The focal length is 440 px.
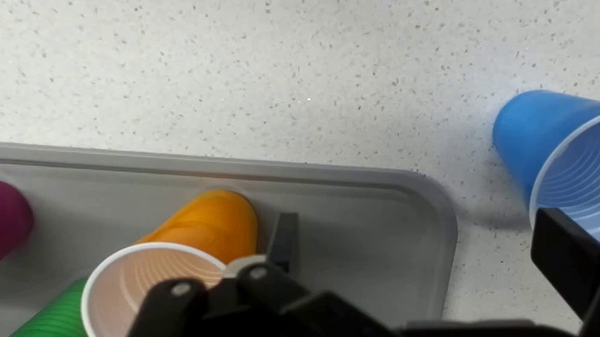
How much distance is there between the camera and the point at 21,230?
34.6 cm

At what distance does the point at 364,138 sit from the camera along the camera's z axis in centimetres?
32.3

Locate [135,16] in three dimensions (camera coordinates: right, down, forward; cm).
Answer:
(-10.9, -10.2, 30.4)

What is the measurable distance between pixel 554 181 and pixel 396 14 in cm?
16.2

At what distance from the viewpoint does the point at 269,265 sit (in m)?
0.116

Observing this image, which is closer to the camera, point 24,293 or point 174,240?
point 174,240

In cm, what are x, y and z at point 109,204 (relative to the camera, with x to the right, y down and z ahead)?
(-14.8, 2.8, 35.3)

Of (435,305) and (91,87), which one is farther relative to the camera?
(435,305)

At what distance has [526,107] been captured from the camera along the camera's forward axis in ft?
0.887

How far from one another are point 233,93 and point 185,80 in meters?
0.035

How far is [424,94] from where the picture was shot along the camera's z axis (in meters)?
0.308

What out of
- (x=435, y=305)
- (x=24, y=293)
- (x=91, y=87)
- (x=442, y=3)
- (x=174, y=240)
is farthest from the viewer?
(x=24, y=293)

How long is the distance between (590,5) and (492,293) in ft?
0.767

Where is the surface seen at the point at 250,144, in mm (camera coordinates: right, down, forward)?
(-37, -18, 333)

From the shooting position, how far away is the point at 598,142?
0.273m

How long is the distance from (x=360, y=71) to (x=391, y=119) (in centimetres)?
4.2

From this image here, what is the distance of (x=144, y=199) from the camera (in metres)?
0.350

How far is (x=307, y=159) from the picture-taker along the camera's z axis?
33.3 cm

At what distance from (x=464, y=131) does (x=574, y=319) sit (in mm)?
209

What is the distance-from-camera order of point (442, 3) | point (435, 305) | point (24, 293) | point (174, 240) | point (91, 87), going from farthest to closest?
point (24, 293)
point (435, 305)
point (91, 87)
point (442, 3)
point (174, 240)

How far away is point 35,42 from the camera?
31.5 centimetres

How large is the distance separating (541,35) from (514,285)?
20.4 centimetres

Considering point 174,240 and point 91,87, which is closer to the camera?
point 174,240
